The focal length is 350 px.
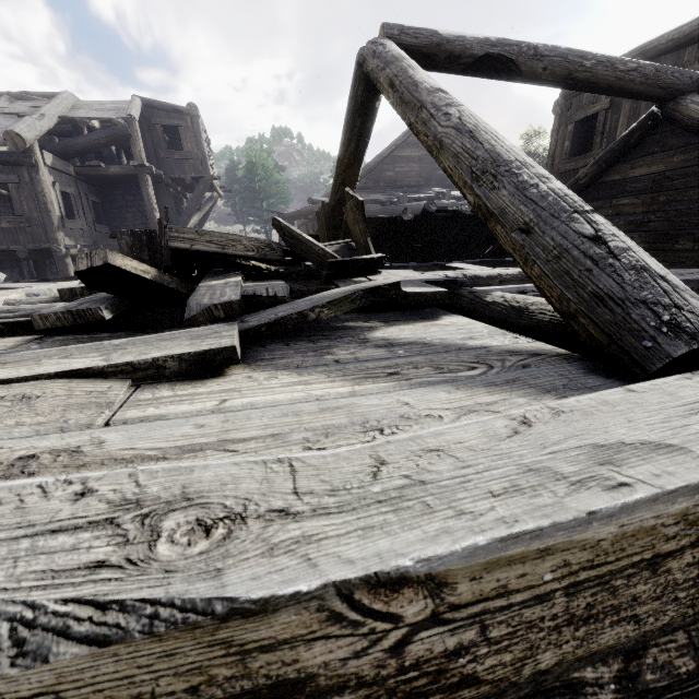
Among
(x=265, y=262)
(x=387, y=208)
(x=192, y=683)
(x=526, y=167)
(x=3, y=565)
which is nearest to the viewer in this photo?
(x=192, y=683)

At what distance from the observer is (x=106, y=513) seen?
70cm

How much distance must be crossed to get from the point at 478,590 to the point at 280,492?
1.38 feet

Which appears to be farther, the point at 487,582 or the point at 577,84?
the point at 577,84

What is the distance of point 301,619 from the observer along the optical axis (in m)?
0.55

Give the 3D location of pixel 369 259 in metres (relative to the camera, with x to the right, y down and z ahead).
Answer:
(0.21, -0.93, 3.60)

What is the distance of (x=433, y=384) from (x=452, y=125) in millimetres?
2267

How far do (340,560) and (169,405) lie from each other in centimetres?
100

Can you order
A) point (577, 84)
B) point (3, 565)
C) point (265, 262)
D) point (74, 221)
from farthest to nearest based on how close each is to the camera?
1. point (74, 221)
2. point (577, 84)
3. point (265, 262)
4. point (3, 565)

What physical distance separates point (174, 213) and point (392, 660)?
20585 millimetres

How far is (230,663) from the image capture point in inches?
21.5

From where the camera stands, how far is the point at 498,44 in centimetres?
468

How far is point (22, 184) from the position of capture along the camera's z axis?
11.0m

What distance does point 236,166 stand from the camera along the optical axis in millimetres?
46344

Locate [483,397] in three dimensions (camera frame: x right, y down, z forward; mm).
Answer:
(491, 174, 1282)

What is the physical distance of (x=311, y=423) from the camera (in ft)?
3.78

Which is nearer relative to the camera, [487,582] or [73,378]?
[487,582]

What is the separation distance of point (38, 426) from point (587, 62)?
23.5 feet

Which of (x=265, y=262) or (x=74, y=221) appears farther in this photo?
(x=74, y=221)

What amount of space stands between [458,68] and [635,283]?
194 inches

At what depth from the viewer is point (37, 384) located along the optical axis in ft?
4.77

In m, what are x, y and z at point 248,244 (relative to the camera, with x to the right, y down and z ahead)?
(-1.02, -1.06, 3.52)

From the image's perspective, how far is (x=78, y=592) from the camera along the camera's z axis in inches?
21.5
